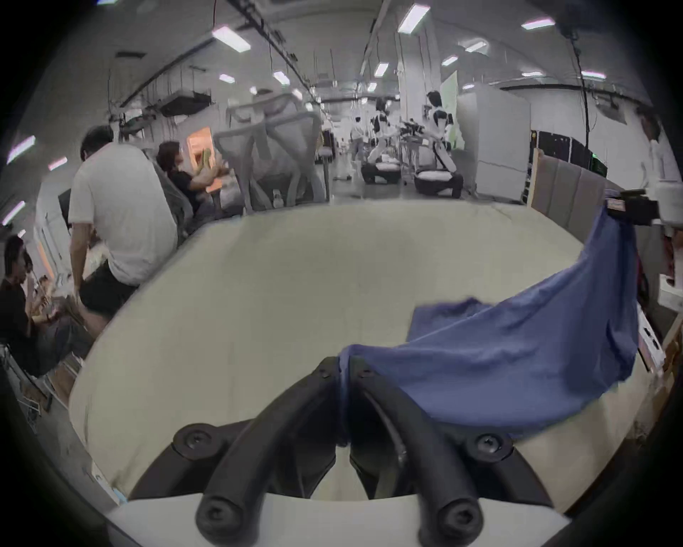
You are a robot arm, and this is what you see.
| farther object (the surface at <437, 264> | the surface at <515, 228>) | the surface at <515, 228> |
| deeper object, the surface at <502, 172> vs the surface at <416, 105> | the surface at <416, 105> |
| depth to the surface at <412, 278> | 17.2in |
| estimated depth of the surface at <208, 136> | 173.5in |
